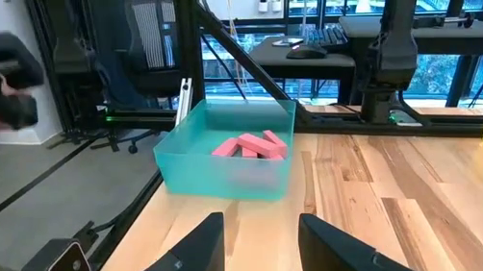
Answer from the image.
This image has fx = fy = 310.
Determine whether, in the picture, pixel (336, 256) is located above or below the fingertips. below
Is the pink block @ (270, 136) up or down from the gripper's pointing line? down
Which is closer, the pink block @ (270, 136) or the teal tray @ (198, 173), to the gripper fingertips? teal tray
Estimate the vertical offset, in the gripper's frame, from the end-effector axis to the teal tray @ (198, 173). down 9.3 cm
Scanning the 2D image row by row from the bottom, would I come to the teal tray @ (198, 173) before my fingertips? no
